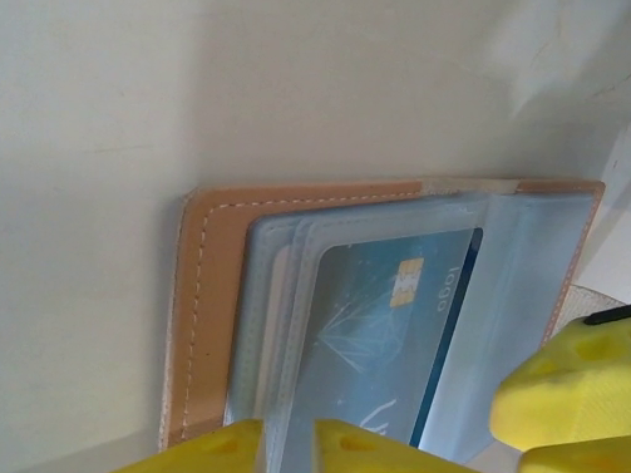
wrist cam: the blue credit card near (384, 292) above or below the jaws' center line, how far Up: 21 millimetres.
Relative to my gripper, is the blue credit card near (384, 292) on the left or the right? Right.
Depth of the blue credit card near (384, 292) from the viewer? 103 millimetres.
